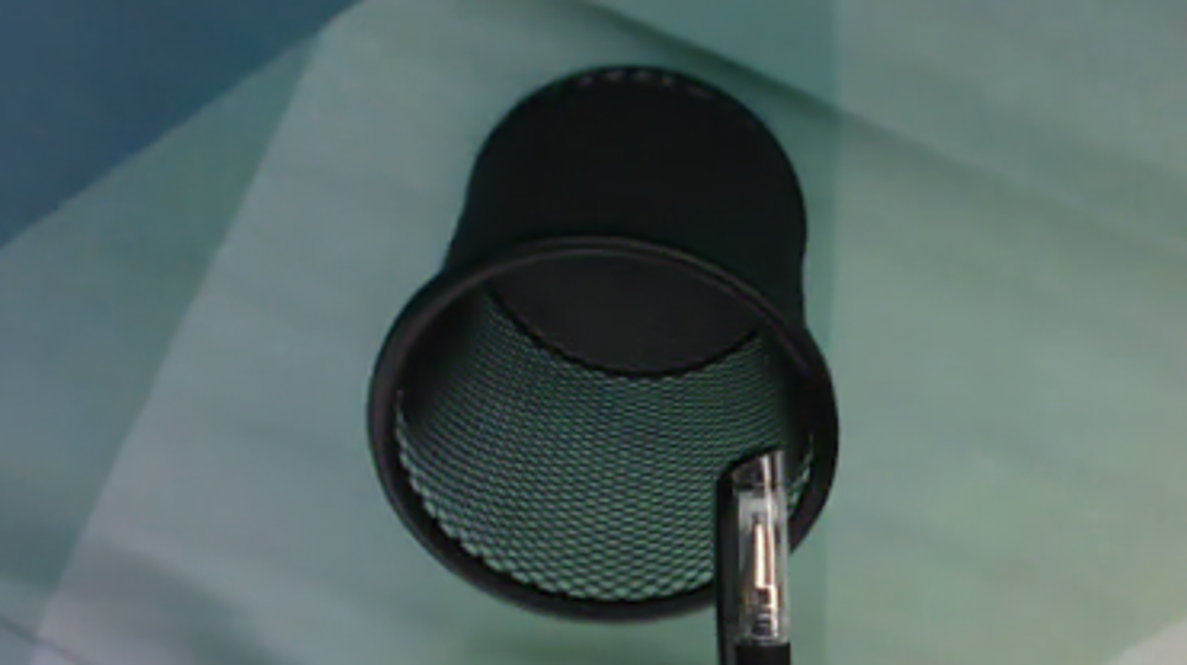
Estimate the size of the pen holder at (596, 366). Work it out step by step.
Physical size ≈ 12.2 cm
Opposite edges: (516, 600), (756, 120)
Apparent size = sqrt((756 - 516)^2 + (600 - 120)^2) = 537 px
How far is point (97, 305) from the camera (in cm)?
36.8
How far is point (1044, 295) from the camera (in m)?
0.372
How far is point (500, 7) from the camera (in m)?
0.328
